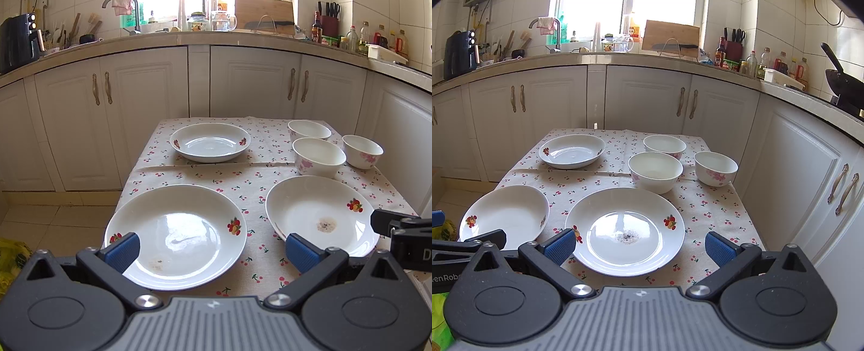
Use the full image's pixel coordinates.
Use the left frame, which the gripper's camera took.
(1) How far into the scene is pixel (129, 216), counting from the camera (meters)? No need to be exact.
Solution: 0.30
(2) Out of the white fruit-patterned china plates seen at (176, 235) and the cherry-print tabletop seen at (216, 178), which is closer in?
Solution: white fruit-patterned china plates
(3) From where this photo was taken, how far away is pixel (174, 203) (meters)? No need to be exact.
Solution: 0.34
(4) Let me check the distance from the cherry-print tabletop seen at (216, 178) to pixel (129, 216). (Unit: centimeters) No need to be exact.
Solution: 18
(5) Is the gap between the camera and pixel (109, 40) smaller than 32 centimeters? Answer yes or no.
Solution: no
